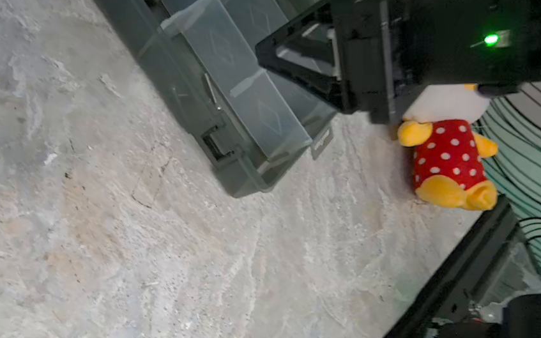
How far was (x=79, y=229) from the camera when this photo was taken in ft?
0.949

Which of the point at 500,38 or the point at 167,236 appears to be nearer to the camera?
the point at 500,38

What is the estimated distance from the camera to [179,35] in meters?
0.354

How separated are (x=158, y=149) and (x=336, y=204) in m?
0.214

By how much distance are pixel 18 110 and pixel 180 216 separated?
0.482ft

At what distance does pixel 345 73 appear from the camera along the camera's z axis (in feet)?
0.866

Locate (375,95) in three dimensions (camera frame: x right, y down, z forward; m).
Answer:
(0.055, -0.038, 0.258)

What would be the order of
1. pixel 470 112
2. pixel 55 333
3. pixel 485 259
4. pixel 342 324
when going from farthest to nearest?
pixel 485 259
pixel 470 112
pixel 342 324
pixel 55 333

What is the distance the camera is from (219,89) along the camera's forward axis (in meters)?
0.392

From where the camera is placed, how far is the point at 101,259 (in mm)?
295

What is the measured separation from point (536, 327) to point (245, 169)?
0.280m

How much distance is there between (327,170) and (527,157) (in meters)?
0.366

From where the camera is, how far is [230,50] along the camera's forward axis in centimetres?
37.2

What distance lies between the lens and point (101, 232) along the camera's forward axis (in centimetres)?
30.0

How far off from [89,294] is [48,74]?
15.9 cm

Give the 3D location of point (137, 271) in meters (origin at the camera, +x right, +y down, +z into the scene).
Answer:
(-0.102, 0.073, 0.311)

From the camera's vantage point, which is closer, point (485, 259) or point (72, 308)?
point (72, 308)

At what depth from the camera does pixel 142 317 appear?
30.5 centimetres

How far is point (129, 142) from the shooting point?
0.336 metres

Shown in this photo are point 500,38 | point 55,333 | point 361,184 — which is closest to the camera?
point 500,38

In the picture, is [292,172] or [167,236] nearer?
[167,236]

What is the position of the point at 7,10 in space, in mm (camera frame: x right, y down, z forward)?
(-199, -113, 295)

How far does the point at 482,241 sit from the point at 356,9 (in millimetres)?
492
